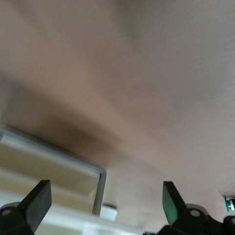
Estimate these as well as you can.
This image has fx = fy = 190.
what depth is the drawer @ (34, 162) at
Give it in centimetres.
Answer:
43.3
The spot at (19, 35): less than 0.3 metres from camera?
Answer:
yes
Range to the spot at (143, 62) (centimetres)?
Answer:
21.8
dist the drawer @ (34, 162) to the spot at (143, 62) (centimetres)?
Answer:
35.0
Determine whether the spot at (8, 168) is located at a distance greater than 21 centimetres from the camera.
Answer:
yes
